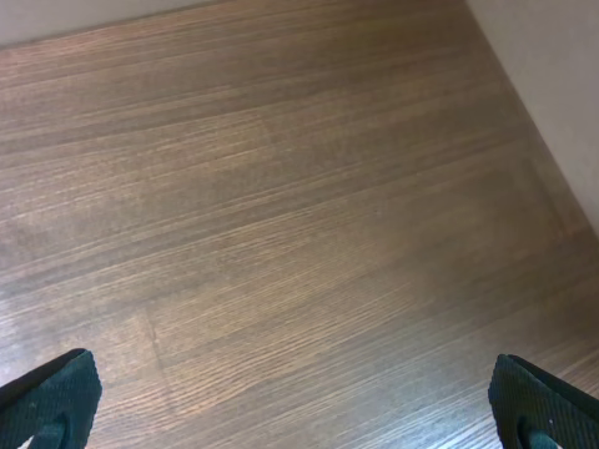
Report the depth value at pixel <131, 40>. 41.5 centimetres
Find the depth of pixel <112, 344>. 34.1 centimetres
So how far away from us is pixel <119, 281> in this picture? 35.5 centimetres
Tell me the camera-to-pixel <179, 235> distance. 37.6 centimetres
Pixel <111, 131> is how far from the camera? 38.7 centimetres
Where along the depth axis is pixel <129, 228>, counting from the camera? 36.8 centimetres
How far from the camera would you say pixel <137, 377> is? 33.9 centimetres
